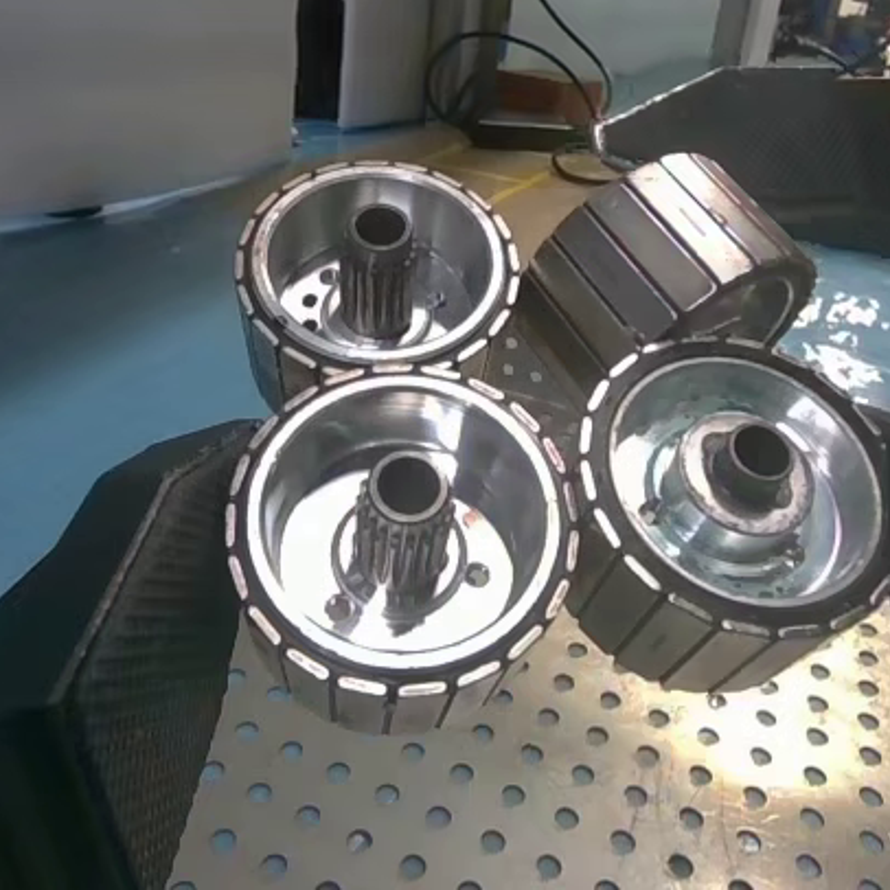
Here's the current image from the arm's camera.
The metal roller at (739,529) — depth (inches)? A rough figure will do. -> 3in
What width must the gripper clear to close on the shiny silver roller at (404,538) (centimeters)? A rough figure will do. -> 3cm
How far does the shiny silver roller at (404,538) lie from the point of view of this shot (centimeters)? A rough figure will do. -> 8cm
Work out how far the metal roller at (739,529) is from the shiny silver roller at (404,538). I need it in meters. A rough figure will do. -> 0.03m
